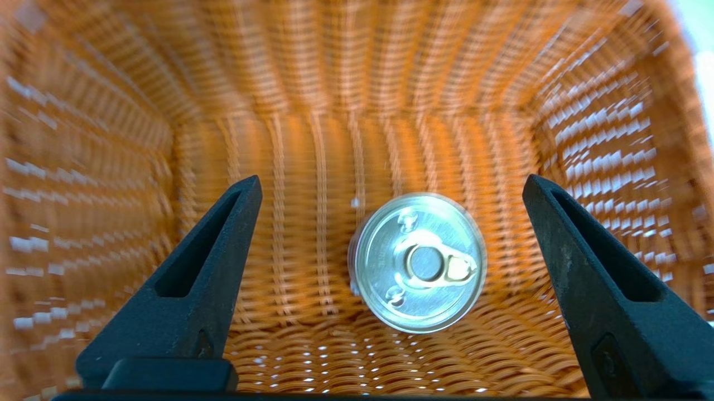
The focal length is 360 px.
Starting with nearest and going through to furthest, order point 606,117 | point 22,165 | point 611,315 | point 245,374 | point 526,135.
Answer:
point 611,315, point 22,165, point 245,374, point 606,117, point 526,135

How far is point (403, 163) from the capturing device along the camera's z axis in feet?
0.726

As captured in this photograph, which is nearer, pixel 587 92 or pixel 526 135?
pixel 587 92

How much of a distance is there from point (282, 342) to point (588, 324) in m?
0.146

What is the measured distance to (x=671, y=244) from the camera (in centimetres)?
17.4

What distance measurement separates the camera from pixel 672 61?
16.9cm

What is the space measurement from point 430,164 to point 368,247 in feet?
0.259

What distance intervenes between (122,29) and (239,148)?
0.077 meters

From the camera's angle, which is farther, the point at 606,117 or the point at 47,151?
the point at 606,117

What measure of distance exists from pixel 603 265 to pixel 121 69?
0.193 m

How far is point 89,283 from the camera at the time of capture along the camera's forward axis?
0.465 feet

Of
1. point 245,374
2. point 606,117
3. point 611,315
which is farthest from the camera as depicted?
point 606,117

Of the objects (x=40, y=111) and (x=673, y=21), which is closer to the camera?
(x=40, y=111)

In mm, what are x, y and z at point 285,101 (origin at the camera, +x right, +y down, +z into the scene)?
(-42, -58, 204)

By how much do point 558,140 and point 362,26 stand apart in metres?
0.142

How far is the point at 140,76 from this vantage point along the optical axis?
0.542 ft

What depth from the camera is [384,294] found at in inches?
6.83

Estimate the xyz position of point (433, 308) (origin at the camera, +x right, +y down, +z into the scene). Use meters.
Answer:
(0.036, 0.051, 0.177)

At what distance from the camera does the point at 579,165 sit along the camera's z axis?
0.702ft

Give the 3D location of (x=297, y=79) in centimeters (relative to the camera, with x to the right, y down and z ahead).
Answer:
(-3.3, -6.5, 19.1)

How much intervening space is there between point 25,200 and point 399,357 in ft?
0.536

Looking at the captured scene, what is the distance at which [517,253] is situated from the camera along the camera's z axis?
8.89 inches

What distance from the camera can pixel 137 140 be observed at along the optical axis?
0.581 ft
